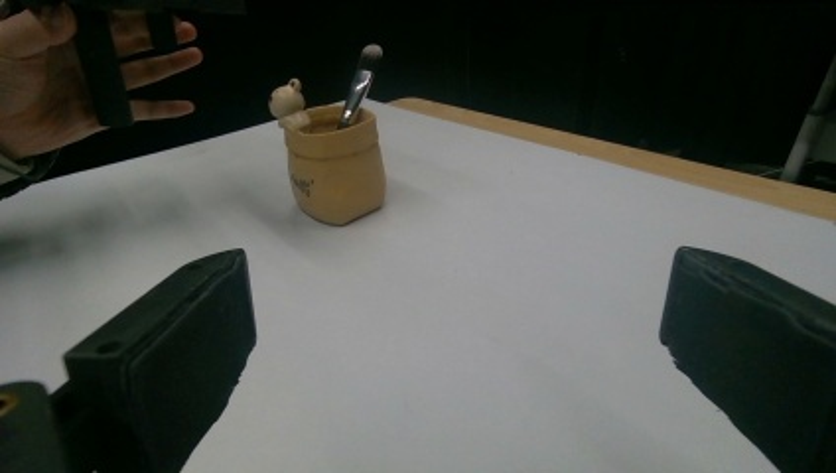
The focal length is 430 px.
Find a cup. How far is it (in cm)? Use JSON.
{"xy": [336, 160], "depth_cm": 31.7}
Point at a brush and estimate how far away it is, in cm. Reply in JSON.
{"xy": [373, 54], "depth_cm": 34.4}
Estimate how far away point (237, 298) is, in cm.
7.6
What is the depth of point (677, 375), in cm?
20.1
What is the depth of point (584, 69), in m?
1.387
